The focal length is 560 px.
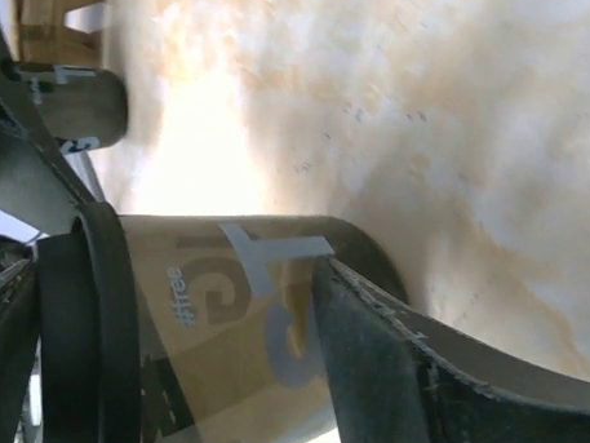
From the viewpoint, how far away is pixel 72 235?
0.145m

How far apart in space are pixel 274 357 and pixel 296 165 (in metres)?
0.097

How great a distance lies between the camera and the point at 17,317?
11.4 cm

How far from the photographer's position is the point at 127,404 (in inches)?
4.89

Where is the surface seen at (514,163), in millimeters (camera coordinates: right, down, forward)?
(52, -14, 144)

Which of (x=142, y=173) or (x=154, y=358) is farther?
(x=142, y=173)

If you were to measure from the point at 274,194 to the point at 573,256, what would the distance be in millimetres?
134

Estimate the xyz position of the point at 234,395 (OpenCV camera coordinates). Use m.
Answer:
(-0.016, 0.045, 0.146)

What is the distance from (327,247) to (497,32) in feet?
0.250

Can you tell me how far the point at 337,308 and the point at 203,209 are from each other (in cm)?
20.3

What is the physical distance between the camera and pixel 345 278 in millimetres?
132

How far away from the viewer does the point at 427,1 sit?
159 mm

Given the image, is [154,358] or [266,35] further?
[266,35]

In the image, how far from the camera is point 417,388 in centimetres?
9.0

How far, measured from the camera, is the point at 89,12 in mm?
524

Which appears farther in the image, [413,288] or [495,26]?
[413,288]

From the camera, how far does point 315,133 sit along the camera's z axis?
8.45 inches

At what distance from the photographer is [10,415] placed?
0.112 metres

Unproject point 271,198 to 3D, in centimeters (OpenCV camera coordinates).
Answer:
(-1.1, -1.0, 25.0)

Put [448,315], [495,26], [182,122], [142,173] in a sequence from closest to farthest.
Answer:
1. [495,26]
2. [448,315]
3. [182,122]
4. [142,173]

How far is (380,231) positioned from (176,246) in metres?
0.070

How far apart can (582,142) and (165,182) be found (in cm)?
28.8

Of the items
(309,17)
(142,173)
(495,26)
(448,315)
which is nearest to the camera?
(495,26)
